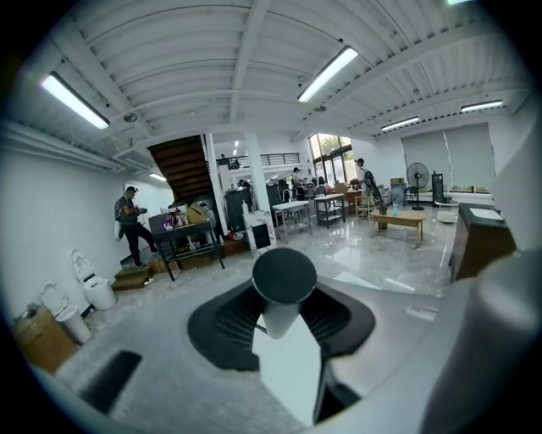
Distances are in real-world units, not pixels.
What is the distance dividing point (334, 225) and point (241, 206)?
8.023 ft

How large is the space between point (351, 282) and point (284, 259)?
2.385ft

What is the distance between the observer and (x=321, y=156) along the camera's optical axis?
17.740 feet

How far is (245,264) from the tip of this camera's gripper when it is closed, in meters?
2.174

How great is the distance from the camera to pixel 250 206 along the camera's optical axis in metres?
2.581

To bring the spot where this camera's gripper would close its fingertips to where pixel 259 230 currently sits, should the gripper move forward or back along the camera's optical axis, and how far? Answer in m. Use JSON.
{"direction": "forward", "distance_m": 2.122}

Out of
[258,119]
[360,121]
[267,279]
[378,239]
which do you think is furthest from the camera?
[360,121]

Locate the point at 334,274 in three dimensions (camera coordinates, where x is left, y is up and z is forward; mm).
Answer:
(-757, -746, 1437)

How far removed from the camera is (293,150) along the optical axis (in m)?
5.837

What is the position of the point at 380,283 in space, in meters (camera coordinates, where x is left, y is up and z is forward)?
(-1.150, -0.747, 1.052)

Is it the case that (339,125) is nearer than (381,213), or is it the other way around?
(381,213)

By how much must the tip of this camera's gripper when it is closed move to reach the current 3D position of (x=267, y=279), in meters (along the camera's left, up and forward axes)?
(0.013, 0.010, -0.029)

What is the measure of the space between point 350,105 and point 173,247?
4867mm

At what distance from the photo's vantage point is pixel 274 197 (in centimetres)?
310.1

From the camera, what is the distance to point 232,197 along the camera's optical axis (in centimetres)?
265.7

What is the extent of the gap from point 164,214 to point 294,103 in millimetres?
3421

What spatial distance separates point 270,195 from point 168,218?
222.6 centimetres

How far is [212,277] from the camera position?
1786mm

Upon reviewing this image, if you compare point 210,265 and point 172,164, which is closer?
point 210,265

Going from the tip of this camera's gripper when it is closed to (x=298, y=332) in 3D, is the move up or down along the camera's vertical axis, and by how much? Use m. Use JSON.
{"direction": "down", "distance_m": 0.489}

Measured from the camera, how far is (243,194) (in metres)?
2.710

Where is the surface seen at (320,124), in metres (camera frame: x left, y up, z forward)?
(-1.297, 2.567, 3.062)

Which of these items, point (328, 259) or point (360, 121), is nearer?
point (328, 259)

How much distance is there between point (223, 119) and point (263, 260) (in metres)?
3.075

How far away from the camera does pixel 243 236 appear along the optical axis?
8.578ft

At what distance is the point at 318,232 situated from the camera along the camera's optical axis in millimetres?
2968

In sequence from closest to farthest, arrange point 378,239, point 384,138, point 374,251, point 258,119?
point 374,251 < point 378,239 < point 258,119 < point 384,138
